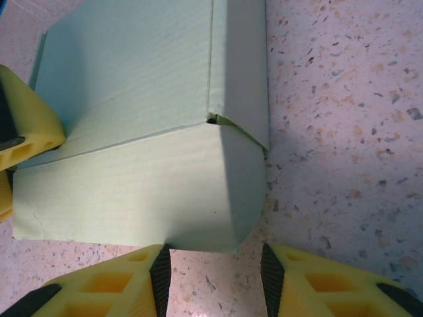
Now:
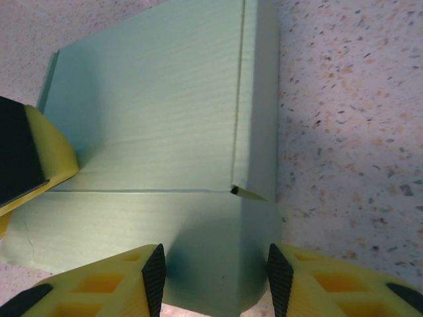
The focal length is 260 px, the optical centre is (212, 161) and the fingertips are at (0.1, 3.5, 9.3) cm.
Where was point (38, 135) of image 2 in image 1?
[12, 92]
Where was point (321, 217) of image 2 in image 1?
[319, 158]
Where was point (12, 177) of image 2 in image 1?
out of view
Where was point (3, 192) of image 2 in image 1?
out of view
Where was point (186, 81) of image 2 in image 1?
[160, 24]
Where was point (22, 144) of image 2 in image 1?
out of view
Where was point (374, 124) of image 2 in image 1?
[373, 49]
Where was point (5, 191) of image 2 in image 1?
out of view
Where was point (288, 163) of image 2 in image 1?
[280, 107]
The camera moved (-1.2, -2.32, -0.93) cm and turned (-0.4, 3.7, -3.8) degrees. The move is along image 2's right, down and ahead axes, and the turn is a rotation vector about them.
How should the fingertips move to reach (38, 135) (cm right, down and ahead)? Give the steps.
Match in image 1: (12, 92)
Lens distortion: small
Without the rotation = (12, 92) rotated by (0.4, -3.7, 3.8) degrees = (-11, 72)
Disparity in y = 72 − 135 = -63 px
Pixels from centre = 72 − 161 = -89 px
Depth = (focal length × move down − pixels from centre × move ahead) ÷ disparity = (260 × (-2.32) − (-89) × (-0.93)) ÷ (-63) = (-603.2 − 82.77) ÷ (-63) = -685.97 ÷ (-63) = 10.9 cm
Right of the camera = (x − centre x) × depth ÷ focal length = (38 − 212) × 10.9 ÷ 260 = -7.3 cm
Down from the camera = (y − centre y) × depth ÷ focal length = (135 − 161) × 10.9 ÷ 260 = -1.1 cm
From the fingertips = (right, down, depth) − fingertips = (-7.3, -1.1, 10.9) − (0.1, 3.5, 9.3) = (-7.4, -4.6, 1.6) cm
Is that point where the fingertips would close? no
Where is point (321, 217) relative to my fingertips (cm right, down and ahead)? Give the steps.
Match in image 1: (319, 158)
Lens distortion: small
Without the rotation = (319, 158) rotated by (0.4, -3.7, 3.8) degrees = (300, 163)
Disparity in y = 163 − 217 = -54 px
Pixels from centre = 163 − 161 = 2 px
Depth = (focal length × move down − pixels from centre × move ahead) ÷ disparity = (260 × (-2.32) − 2 × (-0.93)) ÷ (-54) = (-603.2 − (-1.86)) ÷ (-54) = -601.34 ÷ (-54) = 11.1 cm
Right of the camera = (x − centre x) × depth ÷ focal length = (321 − 212) × 11.1 ÷ 260 = 4.7 cm
Down from the camera = (y − centre y) × depth ÷ focal length = (217 − 161) × 11.1 ÷ 260 = 2.4 cm
From the fingertips = (right, down, depth) − fingertips = (4.7, 2.4, 11.1) − (0.1, 3.5, 9.3) = (4.6, -1.1, 1.8) cm
Is that point where the fingertips would close? no
